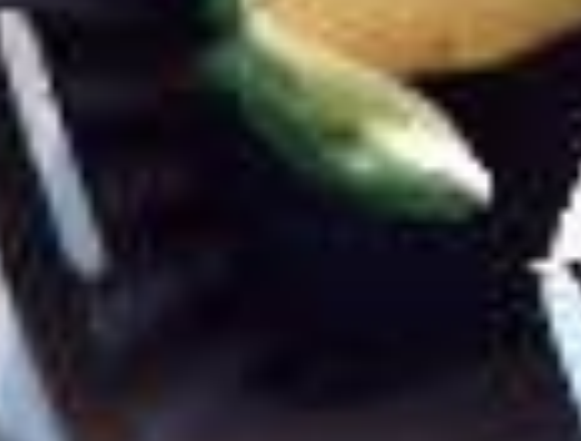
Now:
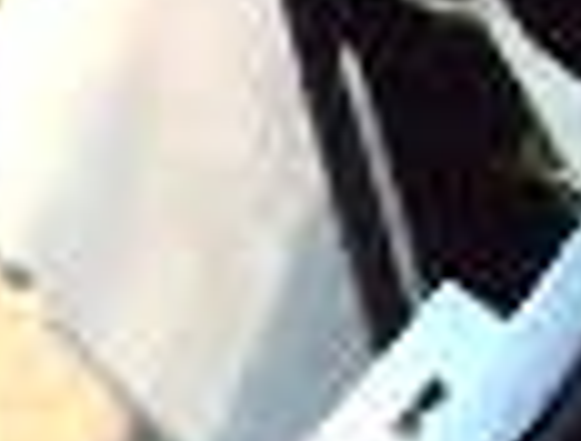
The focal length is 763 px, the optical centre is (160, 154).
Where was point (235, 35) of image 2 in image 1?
out of view
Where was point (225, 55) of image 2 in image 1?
out of view
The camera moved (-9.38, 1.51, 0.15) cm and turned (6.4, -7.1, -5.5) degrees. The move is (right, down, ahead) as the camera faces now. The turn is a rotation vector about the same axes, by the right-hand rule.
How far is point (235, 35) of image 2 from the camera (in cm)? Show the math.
Match in image 1: out of view, so can't triangulate
Depth ≈ 45.6 cm
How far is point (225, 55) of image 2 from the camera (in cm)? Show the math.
Match in image 1: out of view, so can't triangulate
Depth ≈ 46.1 cm
